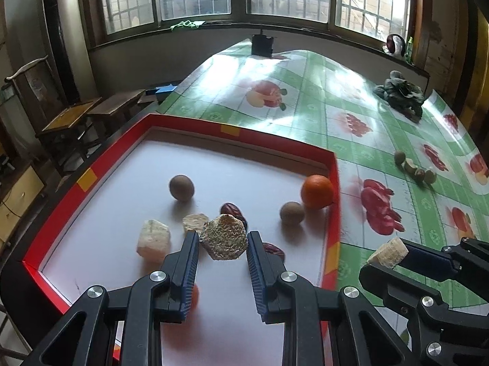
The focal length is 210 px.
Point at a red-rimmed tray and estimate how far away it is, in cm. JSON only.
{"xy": [190, 123], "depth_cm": 27.3}
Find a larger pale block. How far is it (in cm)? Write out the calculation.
Location: (153, 242)
Endpoints: (138, 238), (171, 245)
Size in pixels = √((171 − 138)² + (245 − 238)²) = 34 px
Physical size ≈ 2.6 cm
Distance = focal length × physical size ÷ size in pixels = 210 × 2.6 ÷ 34 = 16.1 cm
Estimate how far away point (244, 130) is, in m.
0.25
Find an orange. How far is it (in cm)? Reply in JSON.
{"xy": [316, 191], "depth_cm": 18.4}
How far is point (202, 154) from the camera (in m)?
0.26
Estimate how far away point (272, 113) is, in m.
0.34
